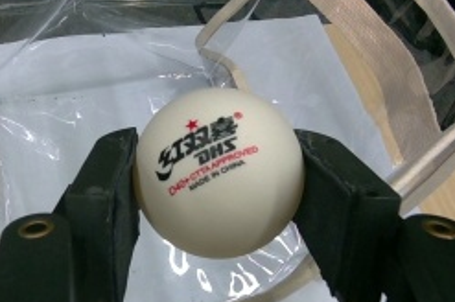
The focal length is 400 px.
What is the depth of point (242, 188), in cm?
8.3
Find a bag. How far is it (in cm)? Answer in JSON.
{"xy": [48, 50], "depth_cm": 36.7}
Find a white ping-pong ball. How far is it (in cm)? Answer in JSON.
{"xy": [218, 170], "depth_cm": 8.3}
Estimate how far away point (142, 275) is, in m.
0.295
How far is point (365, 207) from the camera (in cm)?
7.2
